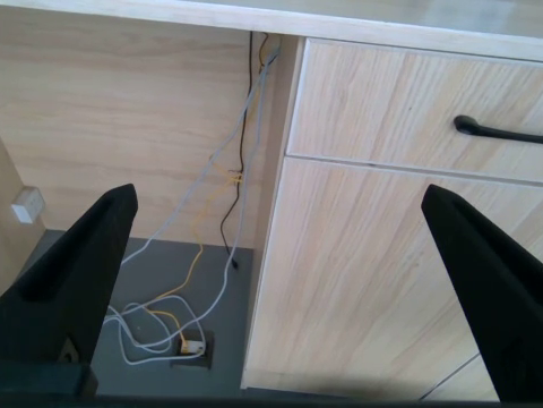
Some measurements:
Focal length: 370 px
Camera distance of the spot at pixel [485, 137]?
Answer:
About 36.7 centimetres.
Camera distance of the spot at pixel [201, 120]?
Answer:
About 92.1 centimetres.
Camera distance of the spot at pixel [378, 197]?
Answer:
About 43.1 centimetres.
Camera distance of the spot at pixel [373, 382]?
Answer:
About 83.0 centimetres.
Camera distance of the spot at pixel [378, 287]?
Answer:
About 56.1 centimetres.
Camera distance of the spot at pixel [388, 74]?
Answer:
About 32.8 centimetres.
